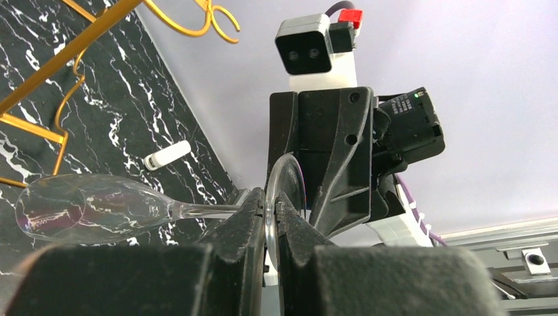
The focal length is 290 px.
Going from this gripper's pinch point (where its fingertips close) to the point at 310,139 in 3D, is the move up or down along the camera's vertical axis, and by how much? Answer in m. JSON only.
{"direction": "up", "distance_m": 0.035}

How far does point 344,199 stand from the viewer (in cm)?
20.7

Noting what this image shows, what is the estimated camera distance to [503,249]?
68.7 cm

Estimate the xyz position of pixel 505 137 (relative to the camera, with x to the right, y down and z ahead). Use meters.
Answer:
(0.484, -0.049, 0.589)

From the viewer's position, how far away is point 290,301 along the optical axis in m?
0.057

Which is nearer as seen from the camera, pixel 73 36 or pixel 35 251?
pixel 35 251

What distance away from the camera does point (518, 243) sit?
26.48 inches

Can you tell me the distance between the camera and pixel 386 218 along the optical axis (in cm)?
35.5

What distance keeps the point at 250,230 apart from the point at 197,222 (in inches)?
22.42

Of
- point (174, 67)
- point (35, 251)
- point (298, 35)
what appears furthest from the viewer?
point (174, 67)

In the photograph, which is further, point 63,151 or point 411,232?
point 63,151

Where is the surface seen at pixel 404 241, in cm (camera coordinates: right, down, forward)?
(18.4, 11.3, 39.8)

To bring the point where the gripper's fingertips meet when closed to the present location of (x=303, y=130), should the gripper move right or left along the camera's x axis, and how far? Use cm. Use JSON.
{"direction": "right", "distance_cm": 2.6}

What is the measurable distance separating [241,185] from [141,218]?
637mm

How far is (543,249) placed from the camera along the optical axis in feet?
2.161

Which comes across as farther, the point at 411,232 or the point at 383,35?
the point at 383,35

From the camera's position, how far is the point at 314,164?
0.226m

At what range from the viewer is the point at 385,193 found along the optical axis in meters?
0.322

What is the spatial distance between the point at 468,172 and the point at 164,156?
66.8cm

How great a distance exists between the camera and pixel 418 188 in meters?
0.702

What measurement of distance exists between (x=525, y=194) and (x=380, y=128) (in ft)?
1.997

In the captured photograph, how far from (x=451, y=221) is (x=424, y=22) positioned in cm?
49.0

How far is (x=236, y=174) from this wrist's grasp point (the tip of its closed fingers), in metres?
0.674

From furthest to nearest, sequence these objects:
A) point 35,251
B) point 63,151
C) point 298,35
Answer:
point 63,151 → point 35,251 → point 298,35

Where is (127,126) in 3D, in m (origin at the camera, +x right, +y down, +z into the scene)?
(-0.276, -0.064, 0.532)

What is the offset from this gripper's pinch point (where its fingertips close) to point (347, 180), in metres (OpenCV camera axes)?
(0.057, -0.004, 0.060)

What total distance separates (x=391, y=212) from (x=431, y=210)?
1.534ft
